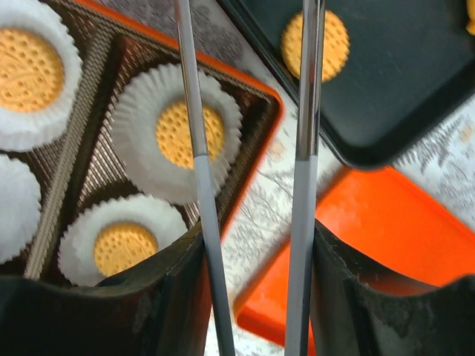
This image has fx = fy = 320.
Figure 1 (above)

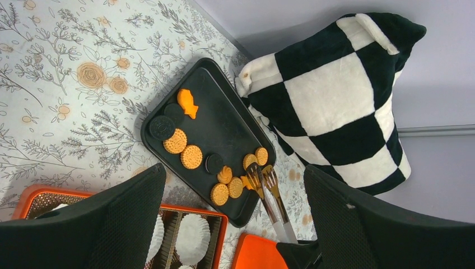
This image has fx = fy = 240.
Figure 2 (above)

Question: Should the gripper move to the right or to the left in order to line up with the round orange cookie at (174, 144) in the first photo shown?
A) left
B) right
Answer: A

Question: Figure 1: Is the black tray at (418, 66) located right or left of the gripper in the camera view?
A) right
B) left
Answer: A

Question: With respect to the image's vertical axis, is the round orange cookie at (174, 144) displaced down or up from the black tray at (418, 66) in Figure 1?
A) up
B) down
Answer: B

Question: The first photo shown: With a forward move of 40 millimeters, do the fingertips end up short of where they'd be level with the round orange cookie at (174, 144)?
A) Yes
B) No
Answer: A

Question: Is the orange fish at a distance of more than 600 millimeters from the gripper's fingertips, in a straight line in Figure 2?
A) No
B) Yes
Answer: A

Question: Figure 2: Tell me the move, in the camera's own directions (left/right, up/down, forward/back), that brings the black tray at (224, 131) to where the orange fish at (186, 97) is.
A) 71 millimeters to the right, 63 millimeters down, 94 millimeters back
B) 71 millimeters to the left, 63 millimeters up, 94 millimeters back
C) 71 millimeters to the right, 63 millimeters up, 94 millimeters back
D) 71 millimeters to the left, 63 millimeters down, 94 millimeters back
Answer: B

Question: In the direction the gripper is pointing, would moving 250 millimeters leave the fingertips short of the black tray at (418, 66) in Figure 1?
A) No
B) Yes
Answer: A

